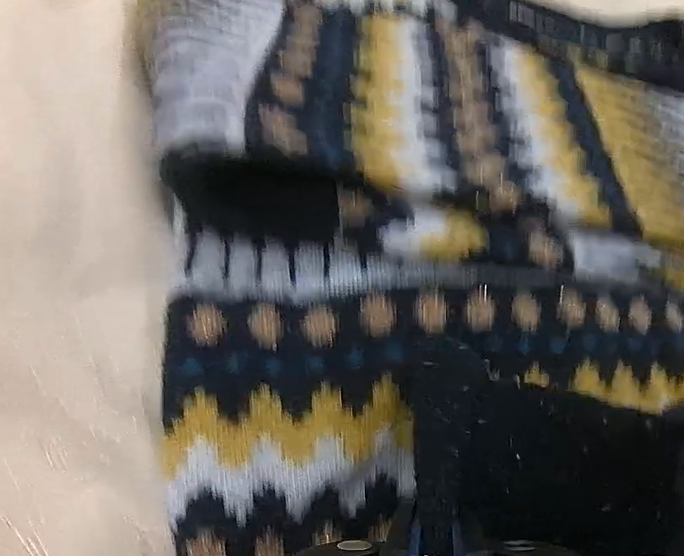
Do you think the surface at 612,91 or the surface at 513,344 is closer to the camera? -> the surface at 513,344
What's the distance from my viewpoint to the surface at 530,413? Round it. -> around 0.15 m
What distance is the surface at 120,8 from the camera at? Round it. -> around 0.22 m
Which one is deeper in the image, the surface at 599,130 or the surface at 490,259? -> the surface at 599,130
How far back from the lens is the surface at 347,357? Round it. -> around 0.17 m
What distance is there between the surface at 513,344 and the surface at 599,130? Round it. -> around 0.12 m
